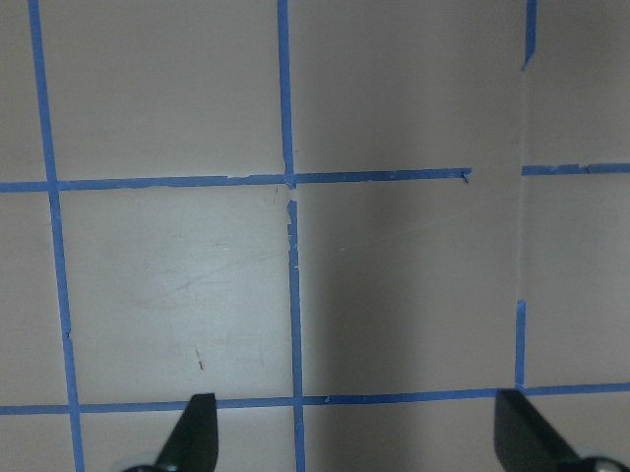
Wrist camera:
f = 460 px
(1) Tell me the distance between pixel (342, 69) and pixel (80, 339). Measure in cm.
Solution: About 38.7 centimetres, straight-line.
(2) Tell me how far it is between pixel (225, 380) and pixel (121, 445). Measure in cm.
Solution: Roughly 13.7 centimetres in a straight line.
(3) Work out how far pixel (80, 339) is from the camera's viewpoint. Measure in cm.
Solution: About 47.9 centimetres.
